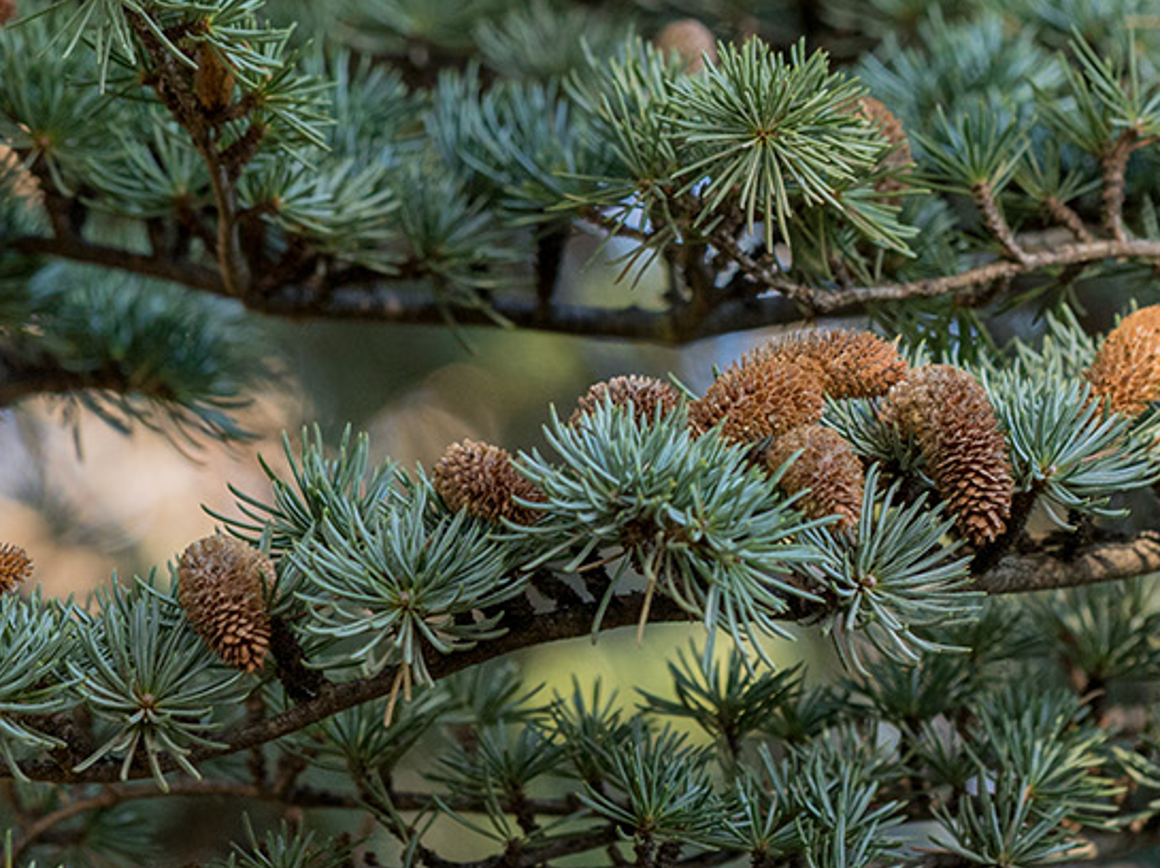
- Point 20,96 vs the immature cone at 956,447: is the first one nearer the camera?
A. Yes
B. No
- B.
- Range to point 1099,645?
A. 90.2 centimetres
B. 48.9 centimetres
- A.
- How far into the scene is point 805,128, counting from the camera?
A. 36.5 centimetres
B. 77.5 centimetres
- B.
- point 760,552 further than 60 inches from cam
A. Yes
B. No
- B.
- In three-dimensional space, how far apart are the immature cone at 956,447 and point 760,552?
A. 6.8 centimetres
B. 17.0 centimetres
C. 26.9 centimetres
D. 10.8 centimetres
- A.
